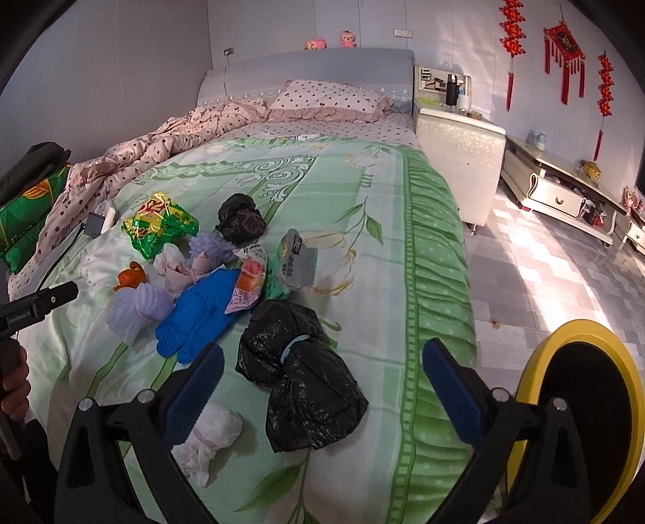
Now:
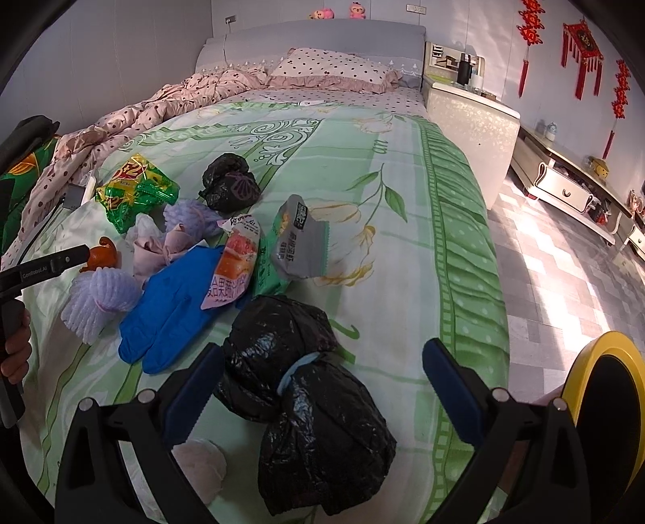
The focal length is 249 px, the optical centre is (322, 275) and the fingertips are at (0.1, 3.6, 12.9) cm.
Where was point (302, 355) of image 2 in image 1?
[297, 336]
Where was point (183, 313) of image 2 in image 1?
[210, 317]
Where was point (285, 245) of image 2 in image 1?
[285, 265]
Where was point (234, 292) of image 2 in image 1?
[250, 300]
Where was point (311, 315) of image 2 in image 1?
[304, 312]
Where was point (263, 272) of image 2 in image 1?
[271, 286]
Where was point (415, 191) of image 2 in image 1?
[392, 218]
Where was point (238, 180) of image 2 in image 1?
[248, 216]
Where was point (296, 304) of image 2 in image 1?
[294, 304]
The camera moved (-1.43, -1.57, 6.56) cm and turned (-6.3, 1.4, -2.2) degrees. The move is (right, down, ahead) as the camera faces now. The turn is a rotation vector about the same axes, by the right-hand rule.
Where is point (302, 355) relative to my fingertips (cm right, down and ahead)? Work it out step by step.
Match in image 1: (297, 336)
Lens distortion: small
Corrected for the turn = (297, 336) rotated by (6.3, -1.4, 2.2) degrees = (290, 307)
Shift in y = 307 - 355 = -48 px
Pixels from centre = 307 - 275 = 32 px
Depth = (focal length * move down - pixels from centre * move ahead) / shift = (249 * (-1.57) - 32 * 6.56) / (-48) = (-390.93 - 209.92) / (-48) = -600.85 / (-48) = 12.5 cm
Right of the camera ~ -1.1 cm
Down from the camera ~ 4.2 cm
Offset = (right, down, depth) - fingertips = (-1.1, 4.2, 12.5) - (0.1, 3.6, 12.9) = (-1.2, 0.6, -0.4) cm
Between the fingers? yes
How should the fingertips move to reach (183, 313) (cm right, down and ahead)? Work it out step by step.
Match in image 1: (210, 317)
Lens distortion: noticeable, but triangulation still works here
Corrected for the turn = (210, 317) rotated by (6.3, -1.4, 2.2) degrees = (203, 285)
Shift in y = 285 - 313 = -28 px
Pixels from centre = 285 - 275 = 10 px
Depth = (focal length * move down - pixels from centre * move ahead) / shift = (249 * (-1.57) - 10 * 6.56) / (-28) = (-390.93 - 65.6) / (-28) = -456.53 / (-28) = 16.3 cm
Right of the camera ~ -10.4 cm
Down from the camera ~ 2.9 cm
Offset = (right, down, depth) - fingertips = (-10.4, 2.9, 16.3) - (0.1, 3.6, 12.9) = (-10.5, -0.7, 3.4) cm
Between the fingers? no
